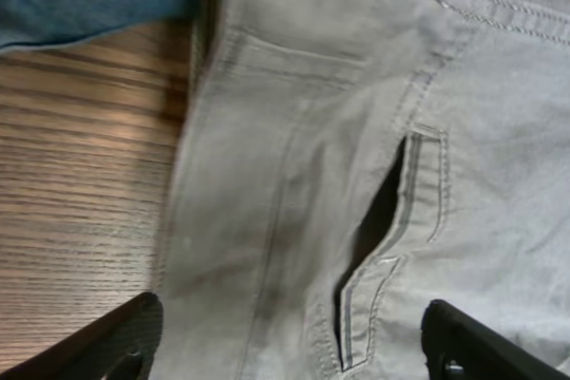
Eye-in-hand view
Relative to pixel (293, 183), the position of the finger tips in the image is lower.
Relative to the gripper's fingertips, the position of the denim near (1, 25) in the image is higher.
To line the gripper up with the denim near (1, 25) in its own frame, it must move 7.2 cm up.
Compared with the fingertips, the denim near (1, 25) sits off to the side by 7.9 cm to the left.
